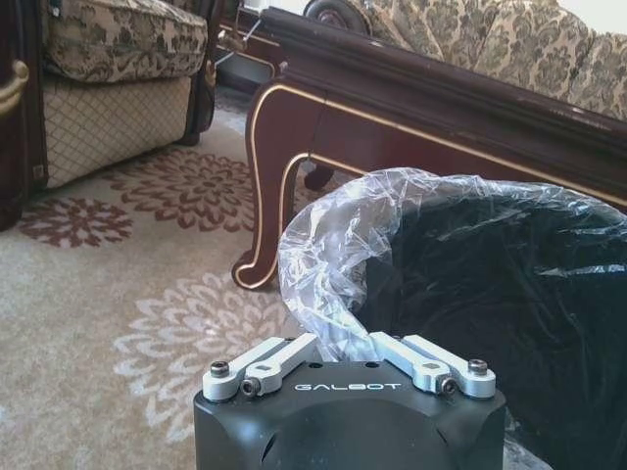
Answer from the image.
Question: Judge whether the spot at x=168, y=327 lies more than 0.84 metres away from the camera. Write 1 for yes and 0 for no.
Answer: 0

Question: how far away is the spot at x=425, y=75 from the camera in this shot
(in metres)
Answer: About 0.548 metres.

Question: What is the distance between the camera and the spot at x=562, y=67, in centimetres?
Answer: About 204.0 centimetres.

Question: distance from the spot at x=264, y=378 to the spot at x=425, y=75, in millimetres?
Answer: About 533 millimetres.

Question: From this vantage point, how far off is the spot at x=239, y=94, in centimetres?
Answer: About 255.9 centimetres.

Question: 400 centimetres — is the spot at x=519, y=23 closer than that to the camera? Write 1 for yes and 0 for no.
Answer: 1

